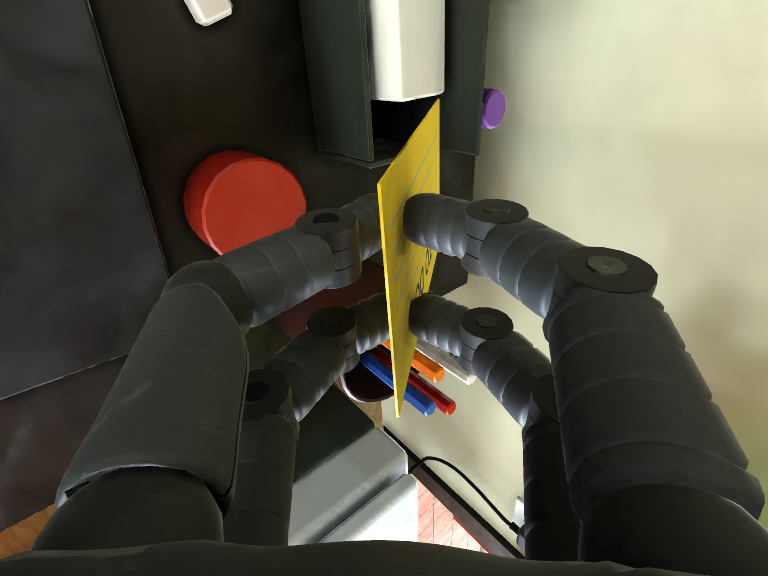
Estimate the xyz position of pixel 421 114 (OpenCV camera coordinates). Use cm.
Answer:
(2.4, -11.3, 26.2)

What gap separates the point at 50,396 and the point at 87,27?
0.194 meters

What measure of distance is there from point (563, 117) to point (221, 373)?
1.233 ft

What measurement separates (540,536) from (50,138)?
0.769 feet

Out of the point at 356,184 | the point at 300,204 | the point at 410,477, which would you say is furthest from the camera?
the point at 410,477

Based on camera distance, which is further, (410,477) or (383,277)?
(410,477)

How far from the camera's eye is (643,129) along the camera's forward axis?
1.009 feet

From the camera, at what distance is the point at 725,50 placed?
25.8 centimetres

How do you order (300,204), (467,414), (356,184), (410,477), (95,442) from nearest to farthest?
(95,442)
(300,204)
(356,184)
(410,477)
(467,414)

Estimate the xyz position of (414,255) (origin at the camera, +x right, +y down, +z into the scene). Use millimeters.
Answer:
(11, -11, 142)

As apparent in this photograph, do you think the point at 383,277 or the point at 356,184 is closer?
the point at 383,277

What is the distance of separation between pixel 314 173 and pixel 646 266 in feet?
0.803

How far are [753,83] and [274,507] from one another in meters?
0.351

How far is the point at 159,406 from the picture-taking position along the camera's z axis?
5.2 cm

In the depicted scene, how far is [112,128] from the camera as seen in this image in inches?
7.57

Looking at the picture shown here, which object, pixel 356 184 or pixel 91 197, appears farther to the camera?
pixel 356 184

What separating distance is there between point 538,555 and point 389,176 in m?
0.083

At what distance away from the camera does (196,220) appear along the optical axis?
8.85 inches

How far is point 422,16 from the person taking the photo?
20.5 cm

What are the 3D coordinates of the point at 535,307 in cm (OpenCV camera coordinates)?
(3.3, 0.4, 8.7)

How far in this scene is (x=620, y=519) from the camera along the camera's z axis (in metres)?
0.041

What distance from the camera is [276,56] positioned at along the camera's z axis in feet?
0.795

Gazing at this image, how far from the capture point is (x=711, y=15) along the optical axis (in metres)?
0.257
